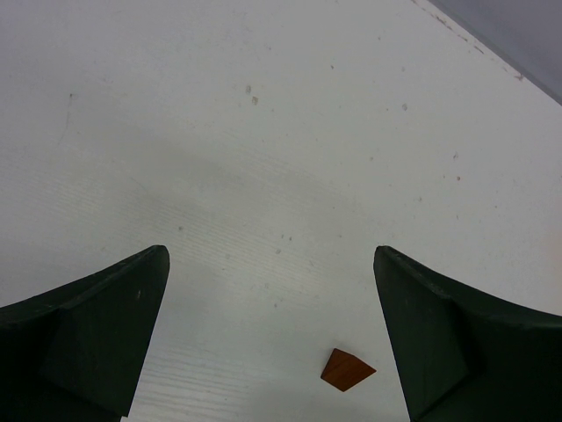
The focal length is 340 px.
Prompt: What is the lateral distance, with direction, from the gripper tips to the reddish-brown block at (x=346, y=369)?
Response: right by 6 cm

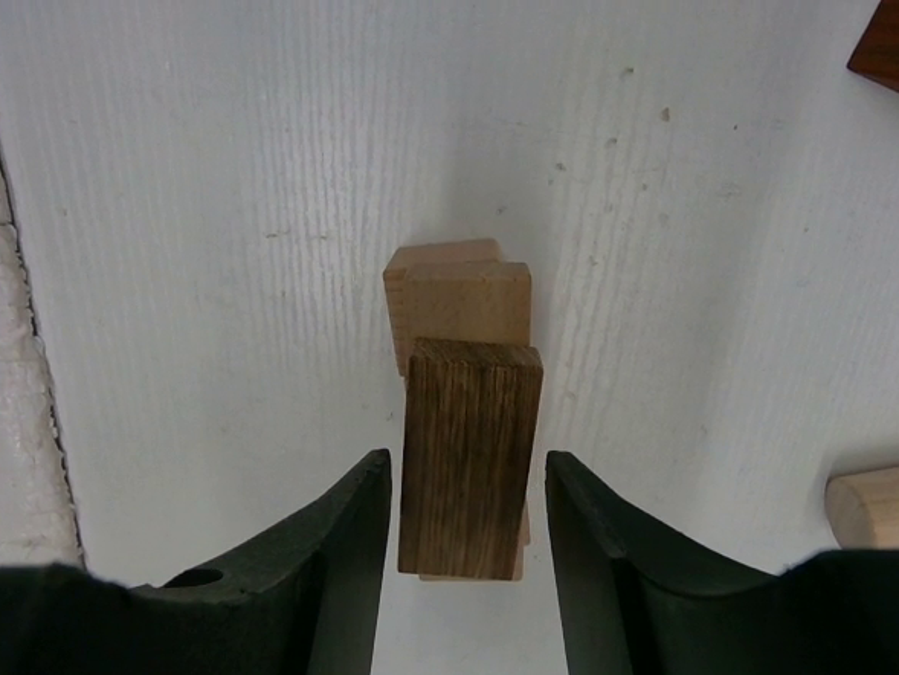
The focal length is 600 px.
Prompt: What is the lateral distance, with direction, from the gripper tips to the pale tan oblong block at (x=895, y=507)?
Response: right by 13 cm

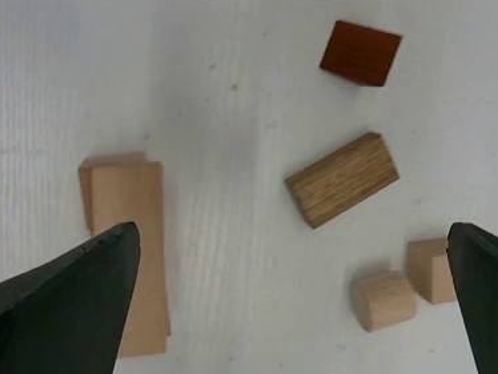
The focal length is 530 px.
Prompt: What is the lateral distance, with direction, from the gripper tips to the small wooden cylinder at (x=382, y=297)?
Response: right by 5 cm

